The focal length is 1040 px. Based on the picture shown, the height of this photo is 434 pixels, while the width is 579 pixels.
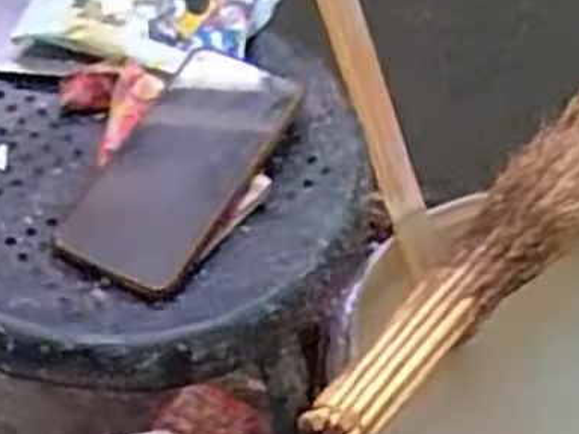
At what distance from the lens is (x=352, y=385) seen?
56.0cm

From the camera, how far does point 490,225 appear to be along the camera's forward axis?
2.151 feet

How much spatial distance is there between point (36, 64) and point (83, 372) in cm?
22.7

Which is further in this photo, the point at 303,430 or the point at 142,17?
the point at 142,17

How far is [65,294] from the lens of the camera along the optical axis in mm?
545

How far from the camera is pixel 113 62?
0.633 m

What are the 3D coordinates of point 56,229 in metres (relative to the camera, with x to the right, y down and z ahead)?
(-0.130, 0.007, 0.570)

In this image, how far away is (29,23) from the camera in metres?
0.640

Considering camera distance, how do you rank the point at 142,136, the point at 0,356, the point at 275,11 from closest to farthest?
the point at 0,356, the point at 142,136, the point at 275,11

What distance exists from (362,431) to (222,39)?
0.253 m

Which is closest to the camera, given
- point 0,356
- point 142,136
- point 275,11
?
point 0,356

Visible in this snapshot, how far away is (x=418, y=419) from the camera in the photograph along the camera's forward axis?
67.1cm

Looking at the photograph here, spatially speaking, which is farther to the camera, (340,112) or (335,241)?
(340,112)

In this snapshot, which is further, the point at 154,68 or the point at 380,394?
the point at 154,68

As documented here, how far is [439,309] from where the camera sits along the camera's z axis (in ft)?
1.976

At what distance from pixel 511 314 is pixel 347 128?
16.8cm

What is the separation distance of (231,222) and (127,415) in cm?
49.7

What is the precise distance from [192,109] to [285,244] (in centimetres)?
10.1

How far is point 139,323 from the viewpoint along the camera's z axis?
531 millimetres

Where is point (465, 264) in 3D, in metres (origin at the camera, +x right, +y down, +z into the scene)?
(0.102, 0.028, 0.618)

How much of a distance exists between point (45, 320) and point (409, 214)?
259 millimetres

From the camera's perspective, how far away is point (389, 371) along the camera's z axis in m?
0.573

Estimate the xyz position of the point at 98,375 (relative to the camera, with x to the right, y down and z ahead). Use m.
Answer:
(-0.098, 0.082, 0.526)
